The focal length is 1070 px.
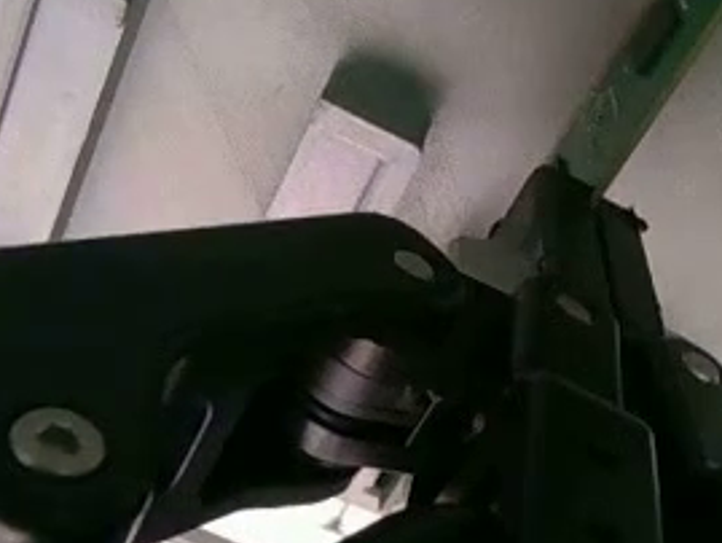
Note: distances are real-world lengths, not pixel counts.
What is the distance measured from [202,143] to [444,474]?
0.09 m

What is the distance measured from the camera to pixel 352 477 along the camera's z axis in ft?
0.38

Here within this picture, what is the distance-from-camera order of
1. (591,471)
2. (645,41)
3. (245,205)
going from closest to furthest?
(591,471)
(645,41)
(245,205)

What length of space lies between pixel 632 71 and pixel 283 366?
79 mm

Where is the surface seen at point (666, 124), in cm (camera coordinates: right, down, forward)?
(4.9, -2.4, 16.7)

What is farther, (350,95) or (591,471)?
(350,95)

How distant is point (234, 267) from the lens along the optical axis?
105 millimetres

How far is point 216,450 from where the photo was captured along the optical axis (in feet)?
0.34

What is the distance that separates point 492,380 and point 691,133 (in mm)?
71

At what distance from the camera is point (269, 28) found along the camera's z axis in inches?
6.64

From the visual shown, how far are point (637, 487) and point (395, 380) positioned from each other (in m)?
0.03

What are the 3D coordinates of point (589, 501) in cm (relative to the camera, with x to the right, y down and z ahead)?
(1.9, 1.9, 8.6)

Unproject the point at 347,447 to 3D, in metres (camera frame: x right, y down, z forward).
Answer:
(-0.001, 0.018, 0.112)

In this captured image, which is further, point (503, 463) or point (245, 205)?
point (245, 205)

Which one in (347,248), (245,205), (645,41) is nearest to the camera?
(347,248)

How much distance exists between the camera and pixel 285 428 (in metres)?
0.11

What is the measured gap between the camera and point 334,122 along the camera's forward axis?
0.16 m

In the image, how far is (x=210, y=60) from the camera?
0.566 ft

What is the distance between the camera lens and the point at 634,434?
99 mm

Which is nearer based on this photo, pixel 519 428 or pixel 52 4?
pixel 519 428

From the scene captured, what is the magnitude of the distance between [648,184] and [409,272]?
0.236 ft

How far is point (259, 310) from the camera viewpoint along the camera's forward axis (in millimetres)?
100

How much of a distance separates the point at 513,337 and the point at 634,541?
0.112ft
